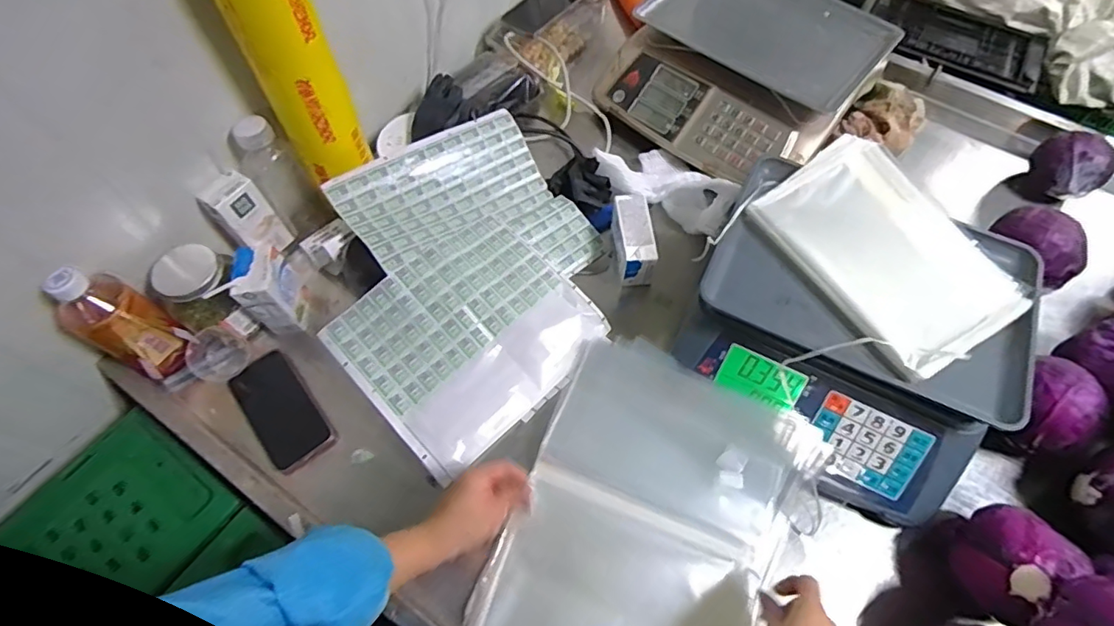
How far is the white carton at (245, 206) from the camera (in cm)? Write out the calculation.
Opposite edges: (218, 176), (281, 251)
Physical size ~ 12.7 cm
Size in the image = sqrt((281 - 218)**2 + (251 - 176)**2) = 98 px
Focal length ~ 540 px
Depth = focal length * physical size / size in the image = 540 * 12.7 / 98 = 70.0 cm
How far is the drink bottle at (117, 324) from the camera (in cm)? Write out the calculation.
Opposite edges: (42, 283), (185, 359)
Physical size ~ 18.3 cm
Size in the image = sqrt((185 - 42)**2 + (359 - 283)**2) = 162 px
Depth = focal length * physical size / size in the image = 540 * 18.3 / 162 = 61.0 cm
